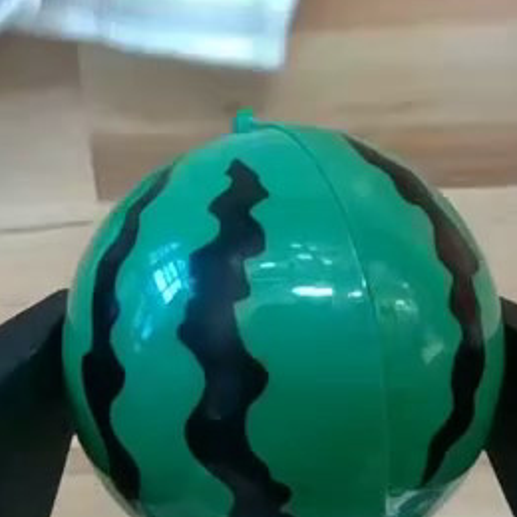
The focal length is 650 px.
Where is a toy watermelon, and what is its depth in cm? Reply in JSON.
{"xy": [285, 344], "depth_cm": 6.9}
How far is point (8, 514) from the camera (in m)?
0.07
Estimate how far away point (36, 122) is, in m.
0.17
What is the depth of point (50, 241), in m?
0.19
